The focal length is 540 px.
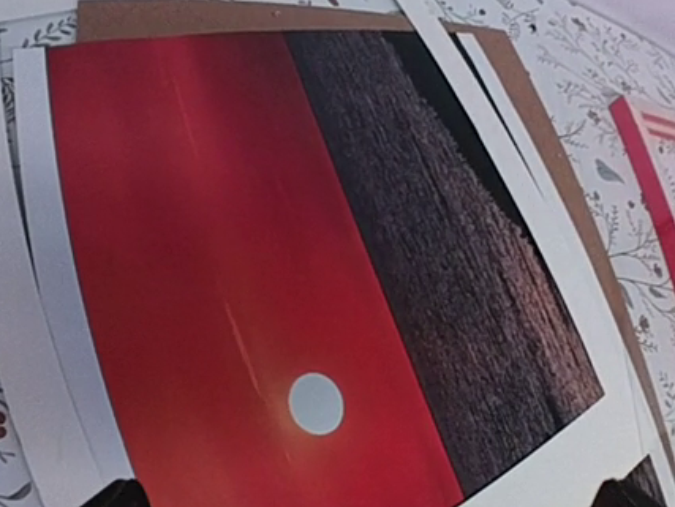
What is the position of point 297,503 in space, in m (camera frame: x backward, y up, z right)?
(-0.201, -0.101, -0.017)

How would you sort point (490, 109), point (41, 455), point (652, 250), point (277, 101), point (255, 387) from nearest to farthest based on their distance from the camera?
point (41, 455), point (255, 387), point (277, 101), point (490, 109), point (652, 250)

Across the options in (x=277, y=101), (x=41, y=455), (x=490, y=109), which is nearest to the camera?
(x=41, y=455)

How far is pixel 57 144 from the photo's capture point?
0.717 ft

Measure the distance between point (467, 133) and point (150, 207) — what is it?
0.192 meters

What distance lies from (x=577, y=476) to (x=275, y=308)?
18.4 cm

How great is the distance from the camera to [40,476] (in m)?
0.168

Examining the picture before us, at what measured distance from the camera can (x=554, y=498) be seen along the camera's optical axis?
243mm

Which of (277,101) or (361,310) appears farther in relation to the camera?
(277,101)

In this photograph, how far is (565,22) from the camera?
43.8 centimetres

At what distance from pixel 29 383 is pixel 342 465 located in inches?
5.13

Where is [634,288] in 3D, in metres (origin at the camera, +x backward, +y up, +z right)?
(-0.335, -0.025, 0.206)

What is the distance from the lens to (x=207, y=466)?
0.639 feet

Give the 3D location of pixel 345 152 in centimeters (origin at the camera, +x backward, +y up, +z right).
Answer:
(-27.5, 5.2, 0.4)

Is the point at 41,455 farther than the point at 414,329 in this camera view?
No

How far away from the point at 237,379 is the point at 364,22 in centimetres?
23.2

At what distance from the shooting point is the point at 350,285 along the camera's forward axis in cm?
24.8

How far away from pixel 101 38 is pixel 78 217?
0.103 metres

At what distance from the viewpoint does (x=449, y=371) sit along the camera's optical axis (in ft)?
0.820

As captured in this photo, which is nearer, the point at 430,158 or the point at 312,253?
the point at 312,253

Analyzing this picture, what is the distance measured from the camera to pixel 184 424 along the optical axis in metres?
0.198

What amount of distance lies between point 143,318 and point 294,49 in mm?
172

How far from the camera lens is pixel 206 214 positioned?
0.234 metres
